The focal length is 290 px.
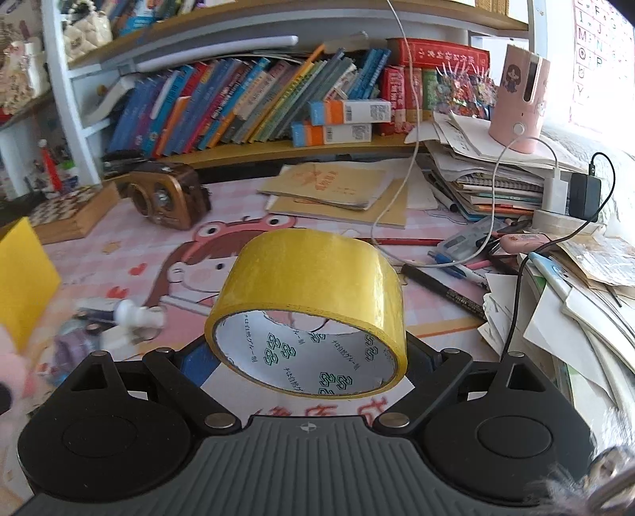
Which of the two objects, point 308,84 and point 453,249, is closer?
point 453,249

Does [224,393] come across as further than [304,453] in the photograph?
Yes

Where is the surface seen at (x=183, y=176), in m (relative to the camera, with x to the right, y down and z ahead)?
(-0.160, -0.114, 0.352)

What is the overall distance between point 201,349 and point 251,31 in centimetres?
64.0

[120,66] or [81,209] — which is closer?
[81,209]

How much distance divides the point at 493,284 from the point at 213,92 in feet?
1.863

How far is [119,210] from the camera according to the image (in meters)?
0.491

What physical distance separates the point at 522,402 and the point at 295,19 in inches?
25.32

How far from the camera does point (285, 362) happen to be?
140 mm

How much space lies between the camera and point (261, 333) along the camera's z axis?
5.54 inches

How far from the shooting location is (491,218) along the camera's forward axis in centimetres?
30.1

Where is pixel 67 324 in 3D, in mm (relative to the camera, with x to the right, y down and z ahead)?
(-226, 58, 208)

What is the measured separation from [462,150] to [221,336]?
0.377 meters

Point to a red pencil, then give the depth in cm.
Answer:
(408, 241), 33.5 cm

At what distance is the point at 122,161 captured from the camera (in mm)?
535

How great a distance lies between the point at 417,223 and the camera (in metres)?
0.361

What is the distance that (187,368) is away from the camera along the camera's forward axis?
0.097 meters

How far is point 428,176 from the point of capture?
44.6cm
